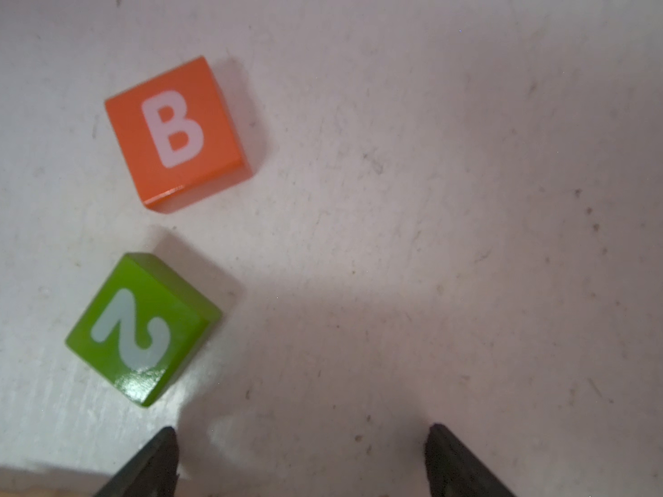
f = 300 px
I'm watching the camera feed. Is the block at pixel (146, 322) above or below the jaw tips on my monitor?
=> above
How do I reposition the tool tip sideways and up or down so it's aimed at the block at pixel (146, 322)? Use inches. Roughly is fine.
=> left by 2 inches / up by 1 inch
